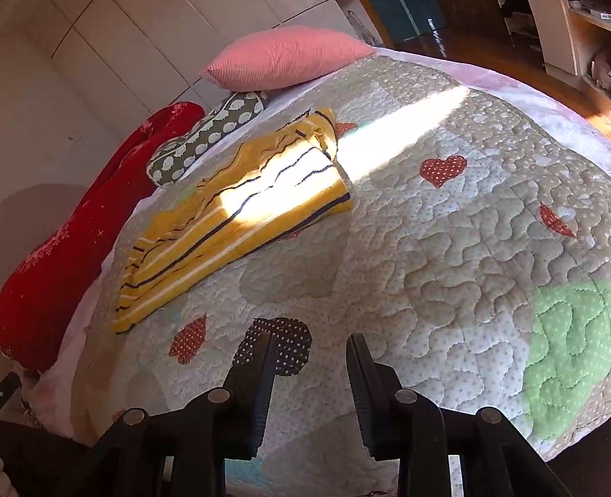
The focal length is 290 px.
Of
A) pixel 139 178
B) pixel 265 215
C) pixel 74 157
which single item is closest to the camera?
pixel 265 215

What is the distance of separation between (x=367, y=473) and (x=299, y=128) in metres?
0.408

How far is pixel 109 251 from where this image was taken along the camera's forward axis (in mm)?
795

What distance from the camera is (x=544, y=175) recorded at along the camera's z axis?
0.536 ft

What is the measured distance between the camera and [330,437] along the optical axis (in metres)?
0.147

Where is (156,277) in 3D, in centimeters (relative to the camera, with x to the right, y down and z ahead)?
(-21.0, 3.9, 36.6)

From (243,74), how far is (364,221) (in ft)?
1.720

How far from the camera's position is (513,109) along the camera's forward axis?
22.6cm

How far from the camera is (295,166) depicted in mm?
303

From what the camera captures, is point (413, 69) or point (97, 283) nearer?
point (413, 69)

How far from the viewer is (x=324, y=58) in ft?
1.984

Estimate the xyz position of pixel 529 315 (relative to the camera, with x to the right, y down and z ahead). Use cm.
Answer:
(12.8, 3.6, 12.4)

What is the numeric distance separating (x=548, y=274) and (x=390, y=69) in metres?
0.468

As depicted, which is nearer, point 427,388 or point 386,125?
point 427,388

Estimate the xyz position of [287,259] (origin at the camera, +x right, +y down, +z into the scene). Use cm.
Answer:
(-1.7, 1.0, 27.2)

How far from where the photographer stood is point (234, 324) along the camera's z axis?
25.4 cm

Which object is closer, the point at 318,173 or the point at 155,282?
the point at 318,173

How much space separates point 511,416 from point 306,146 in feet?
1.041

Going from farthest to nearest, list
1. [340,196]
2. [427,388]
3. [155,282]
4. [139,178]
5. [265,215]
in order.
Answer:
[139,178]
[155,282]
[265,215]
[340,196]
[427,388]

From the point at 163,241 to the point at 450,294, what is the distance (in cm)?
42.0

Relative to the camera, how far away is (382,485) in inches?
4.49

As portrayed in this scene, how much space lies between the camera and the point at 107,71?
1632 millimetres

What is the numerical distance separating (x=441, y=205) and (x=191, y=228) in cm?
28.9
